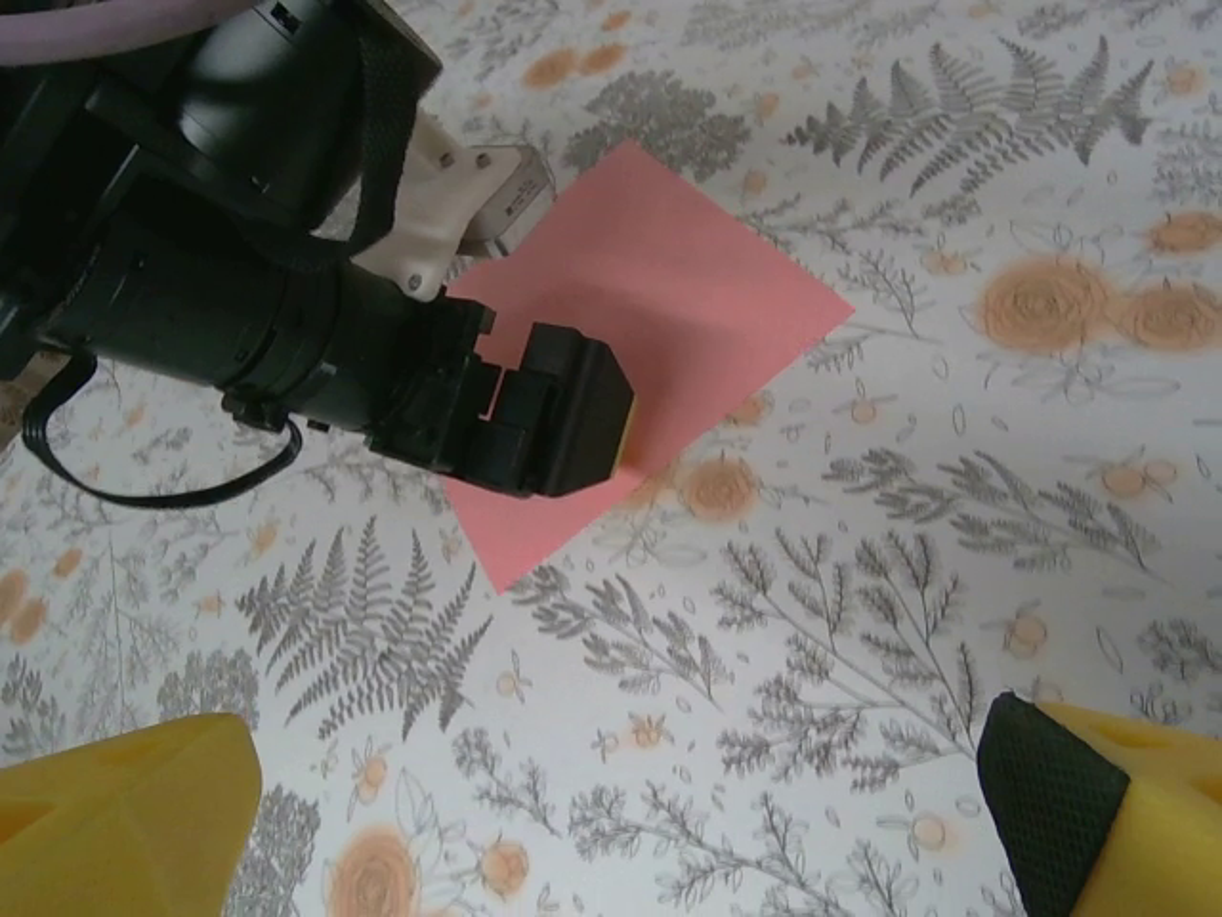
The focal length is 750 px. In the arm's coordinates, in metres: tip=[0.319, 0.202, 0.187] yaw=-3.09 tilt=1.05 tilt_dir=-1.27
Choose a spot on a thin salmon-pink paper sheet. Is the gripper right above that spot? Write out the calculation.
Thin salmon-pink paper sheet: pixel (634, 258)
Spot straight below the gripper: (841, 847)
Gap right in the picture: about -0.057 m
Gap up in the picture: about 0.272 m
Picture right, in the arm's axes = (cos(yaw), sin(yaw)) = (cos(-3.09), sin(-3.09)) = (-0.999, -0.052)
Picture up, in the arm's axes = (-sin(yaw), cos(yaw)) = (0.052, -0.999)
Move = gap right * picture right + gap up * picture up = -0.057 * (-0.999, -0.052) + 0.272 * (0.052, -0.999) = (0.071, -0.269) m
Target = tip + move = (0.319, 0.202) + (0.071, -0.269) = (0.390, -0.067) m
Length of the move = sqrt(0.071^2 + (-0.269)^2) = 0.278 m
Lined up (within 0.02 m)? 0.278 >= 0.02, so no
